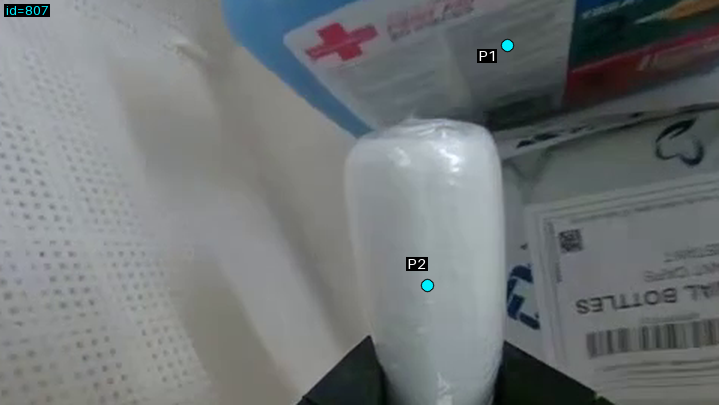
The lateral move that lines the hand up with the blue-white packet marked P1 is 2.1 cm right.
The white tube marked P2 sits 3.4 cm from the gripper's fingertips.
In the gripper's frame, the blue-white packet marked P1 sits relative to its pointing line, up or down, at 6.6 cm up.
